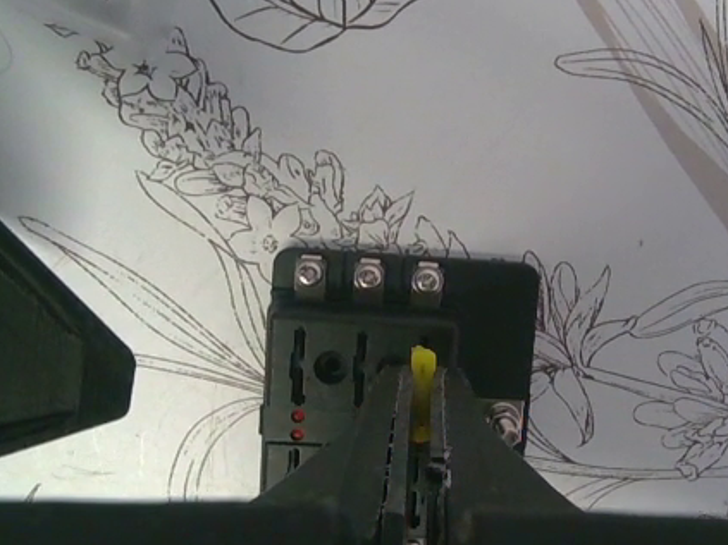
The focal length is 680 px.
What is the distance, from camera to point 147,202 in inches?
7.27

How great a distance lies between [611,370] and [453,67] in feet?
0.308

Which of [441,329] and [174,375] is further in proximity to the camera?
[174,375]

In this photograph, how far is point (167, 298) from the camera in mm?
186

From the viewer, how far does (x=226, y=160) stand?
0.183 meters

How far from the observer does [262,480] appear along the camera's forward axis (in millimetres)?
170

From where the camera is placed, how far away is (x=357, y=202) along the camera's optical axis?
183mm

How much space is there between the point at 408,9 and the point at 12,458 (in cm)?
16.1

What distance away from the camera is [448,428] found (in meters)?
0.102

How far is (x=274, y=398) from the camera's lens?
0.166m

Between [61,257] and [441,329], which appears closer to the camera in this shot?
[441,329]

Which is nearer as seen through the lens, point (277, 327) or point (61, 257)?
point (277, 327)

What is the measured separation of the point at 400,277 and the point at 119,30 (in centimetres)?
9.6

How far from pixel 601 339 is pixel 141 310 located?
12.6cm

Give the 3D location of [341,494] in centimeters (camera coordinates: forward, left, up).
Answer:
(7.9, 0.3, -2.6)

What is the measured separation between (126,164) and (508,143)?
101mm

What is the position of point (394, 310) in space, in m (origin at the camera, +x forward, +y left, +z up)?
(0.170, -0.008, -0.010)

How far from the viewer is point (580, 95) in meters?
0.180

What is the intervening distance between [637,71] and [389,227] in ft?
0.260

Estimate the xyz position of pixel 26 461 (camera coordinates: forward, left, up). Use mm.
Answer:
(190, 92, -52)

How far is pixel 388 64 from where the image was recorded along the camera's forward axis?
0.180 metres
